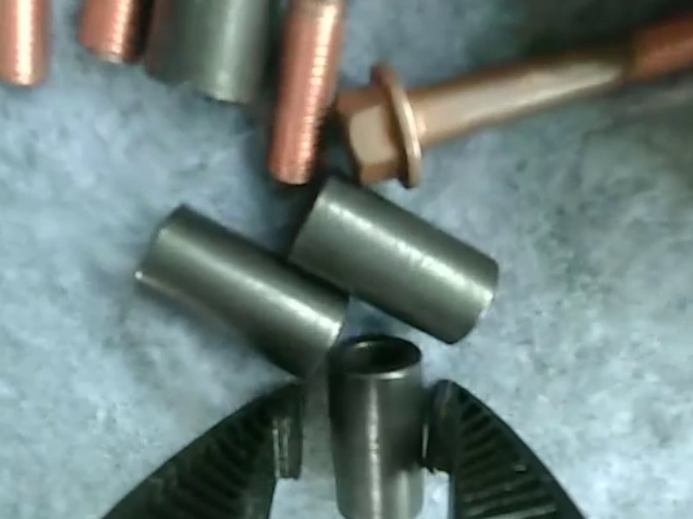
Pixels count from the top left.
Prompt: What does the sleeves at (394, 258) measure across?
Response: Somewhere near 0.017 metres.

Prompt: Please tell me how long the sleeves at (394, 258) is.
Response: About 0.034 metres, I think.

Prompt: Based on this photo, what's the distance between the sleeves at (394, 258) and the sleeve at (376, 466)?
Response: They're about 0.039 metres apart.

